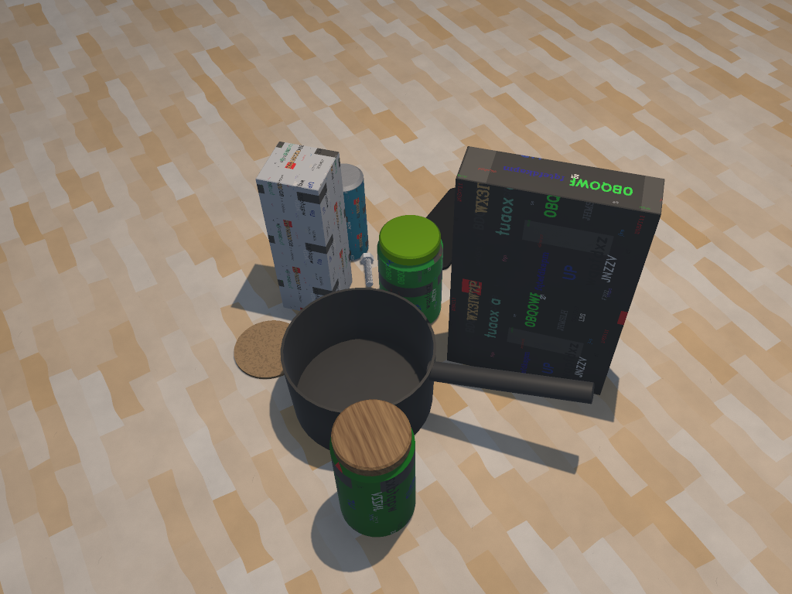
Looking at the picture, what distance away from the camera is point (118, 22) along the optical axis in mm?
1451

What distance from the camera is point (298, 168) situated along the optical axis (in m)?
0.819

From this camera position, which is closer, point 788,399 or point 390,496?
point 390,496

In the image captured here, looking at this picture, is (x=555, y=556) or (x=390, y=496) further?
(x=555, y=556)

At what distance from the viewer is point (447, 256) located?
1.019m

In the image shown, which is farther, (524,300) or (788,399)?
(788,399)

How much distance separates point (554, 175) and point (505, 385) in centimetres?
21.9

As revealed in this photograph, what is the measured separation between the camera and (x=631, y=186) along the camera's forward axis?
2.232ft

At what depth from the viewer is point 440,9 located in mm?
1453

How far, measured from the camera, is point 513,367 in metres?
0.888

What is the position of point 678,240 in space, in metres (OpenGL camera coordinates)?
(0.392, 0.078, -1.039)

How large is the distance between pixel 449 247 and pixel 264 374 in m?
0.310

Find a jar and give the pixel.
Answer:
(374, 467)

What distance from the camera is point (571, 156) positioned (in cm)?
116.0

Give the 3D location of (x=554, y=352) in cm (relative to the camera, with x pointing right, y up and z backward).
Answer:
(17.8, -6.2, -84.4)

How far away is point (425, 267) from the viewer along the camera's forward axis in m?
0.862

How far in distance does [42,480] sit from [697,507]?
2.322ft

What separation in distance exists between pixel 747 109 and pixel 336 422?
3.042ft
